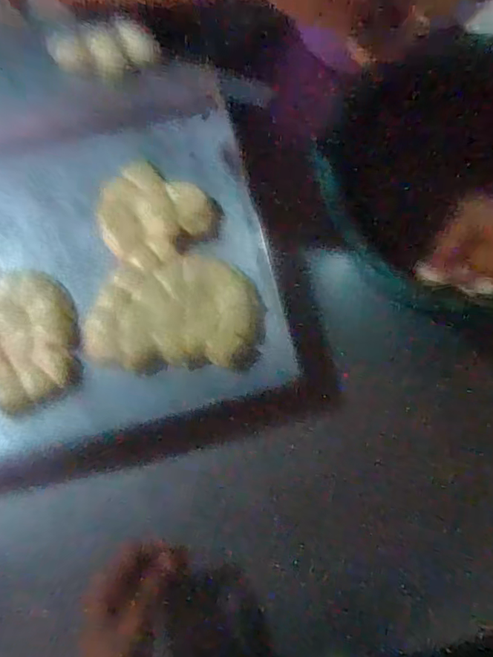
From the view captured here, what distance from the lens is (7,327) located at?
601 mm

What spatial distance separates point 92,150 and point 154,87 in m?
0.116

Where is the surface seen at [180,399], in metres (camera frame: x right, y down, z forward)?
(-0.076, 0.081, 0.580)

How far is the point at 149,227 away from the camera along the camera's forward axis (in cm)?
63.1

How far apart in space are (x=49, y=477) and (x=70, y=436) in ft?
0.156

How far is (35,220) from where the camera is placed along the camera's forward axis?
644 millimetres

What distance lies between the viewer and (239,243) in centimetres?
62.1

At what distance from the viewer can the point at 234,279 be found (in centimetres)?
60.7

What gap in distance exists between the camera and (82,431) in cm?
56.4

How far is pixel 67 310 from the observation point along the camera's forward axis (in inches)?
23.90

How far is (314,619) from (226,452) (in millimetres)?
186

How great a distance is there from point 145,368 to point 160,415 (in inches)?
2.20

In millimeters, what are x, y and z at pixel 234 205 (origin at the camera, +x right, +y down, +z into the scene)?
(-14, -150, 637)

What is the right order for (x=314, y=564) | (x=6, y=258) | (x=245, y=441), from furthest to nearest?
(x=6, y=258) > (x=245, y=441) > (x=314, y=564)

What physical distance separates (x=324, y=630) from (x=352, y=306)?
0.326 meters

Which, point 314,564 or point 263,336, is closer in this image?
point 314,564

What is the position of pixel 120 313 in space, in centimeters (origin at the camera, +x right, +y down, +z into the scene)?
(-14.6, -1.7, 60.0)

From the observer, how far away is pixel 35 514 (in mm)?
532

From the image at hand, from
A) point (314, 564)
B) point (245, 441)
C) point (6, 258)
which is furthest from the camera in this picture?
point (6, 258)

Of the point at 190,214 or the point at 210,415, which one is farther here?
the point at 190,214

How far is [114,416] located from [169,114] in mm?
400

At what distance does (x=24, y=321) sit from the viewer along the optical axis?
60.2 centimetres
